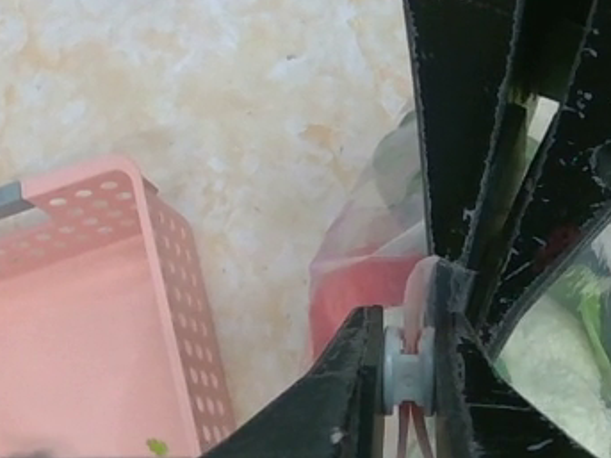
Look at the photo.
**Question:** Depth reading at the surface at 205,414?
**Answer:** 15.5 inches

**Question:** Of the surface at 252,49 and the surface at 84,188, which is a longer way from the camera?
**Answer:** the surface at 252,49

**Question:** Please report the distance between the lens and the surface at 266,179.
**Answer:** 18.9 inches

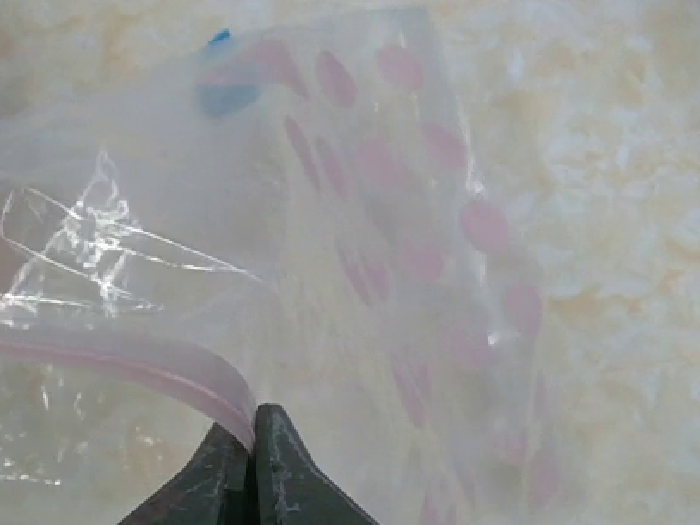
**Question:** Depth reading at the surface at 269,197?
**Answer:** 16.8 inches

**Question:** Of the surface at 392,470 and the surface at 248,78, which is a longer way from the camera?
**Answer:** the surface at 248,78

**Question:** Please report the distance between the lens and the surface at 508,338.
**Answer:** 16.1 inches

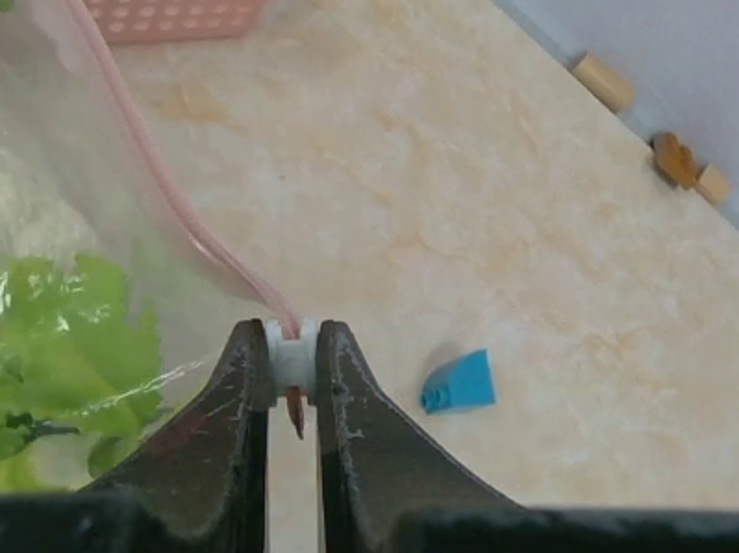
**Question:** Depth reading at the surface at 199,489?
**Answer:** 3.0 inches

**Question:** Of the surface at 528,446 and the surface at 47,424, which is a longer way from the camera?
**Answer:** the surface at 528,446

**Question:** Please report the distance between the lens and the surface at 376,10.
**Answer:** 22.2 inches

